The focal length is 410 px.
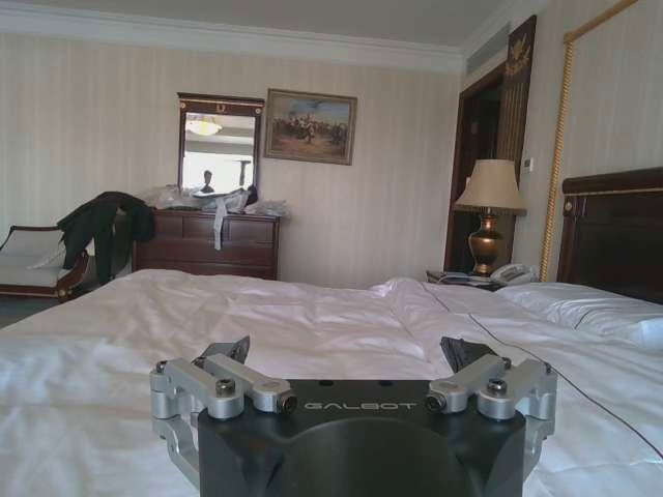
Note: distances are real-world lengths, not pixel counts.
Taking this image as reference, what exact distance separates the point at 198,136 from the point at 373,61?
173.1cm

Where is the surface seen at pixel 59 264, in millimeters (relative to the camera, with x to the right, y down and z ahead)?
(-1997, 96, 3000)

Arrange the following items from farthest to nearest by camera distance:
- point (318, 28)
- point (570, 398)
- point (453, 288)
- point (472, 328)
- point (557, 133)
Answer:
1. point (318, 28)
2. point (557, 133)
3. point (453, 288)
4. point (472, 328)
5. point (570, 398)

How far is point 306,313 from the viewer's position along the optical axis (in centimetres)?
133.8

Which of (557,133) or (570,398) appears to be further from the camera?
(557,133)

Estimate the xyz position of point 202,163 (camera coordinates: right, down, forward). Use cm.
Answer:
(-111.8, -79.8, 363.5)

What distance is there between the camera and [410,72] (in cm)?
373.5

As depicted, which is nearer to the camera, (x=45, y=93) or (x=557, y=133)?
(x=557, y=133)

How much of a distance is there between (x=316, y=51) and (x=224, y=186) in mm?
1489

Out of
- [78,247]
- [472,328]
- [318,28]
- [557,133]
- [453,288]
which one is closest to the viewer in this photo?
[472,328]

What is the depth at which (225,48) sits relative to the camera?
360.0 cm

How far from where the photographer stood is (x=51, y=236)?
11.620ft

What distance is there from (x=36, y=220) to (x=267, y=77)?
2.456m

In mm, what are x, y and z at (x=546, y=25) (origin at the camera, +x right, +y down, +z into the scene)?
(1344, -1390, 2460)

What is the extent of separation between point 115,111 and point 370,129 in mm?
2298

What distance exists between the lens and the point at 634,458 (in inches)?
20.18

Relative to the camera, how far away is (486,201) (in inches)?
94.98

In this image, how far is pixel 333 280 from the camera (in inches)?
152.91

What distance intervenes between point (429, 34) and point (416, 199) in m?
1.437

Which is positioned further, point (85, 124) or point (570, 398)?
point (85, 124)

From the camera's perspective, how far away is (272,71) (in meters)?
3.650

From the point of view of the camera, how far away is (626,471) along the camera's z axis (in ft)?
1.616

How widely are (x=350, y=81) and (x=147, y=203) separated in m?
2.090
